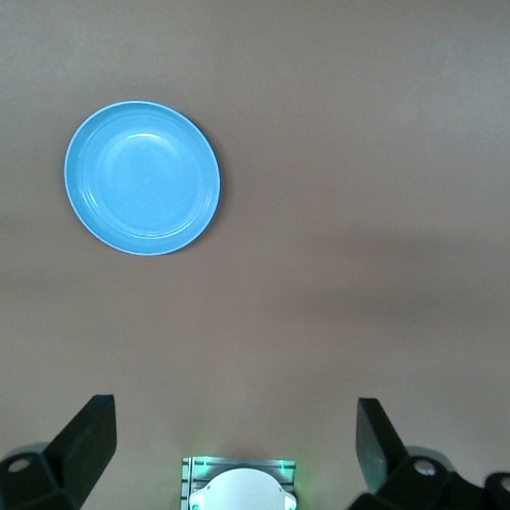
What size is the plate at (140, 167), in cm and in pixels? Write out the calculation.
Actual size ~ 19.7 cm
Opposite edges: (65, 178), (219, 178)
Apparent size = 219 - 65 = 154 px
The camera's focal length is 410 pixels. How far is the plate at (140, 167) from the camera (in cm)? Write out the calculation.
Distance from the camera = focal length * actual size / apparent size = 410 * 19.7 / 154 = 52.4 cm
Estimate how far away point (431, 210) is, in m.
0.575
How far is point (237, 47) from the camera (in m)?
0.507
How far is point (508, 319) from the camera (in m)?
0.626
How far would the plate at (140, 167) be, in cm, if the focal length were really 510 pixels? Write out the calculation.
Distance from the camera = focal length * actual size / apparent size = 510 * 19.7 / 154 = 65.2 cm
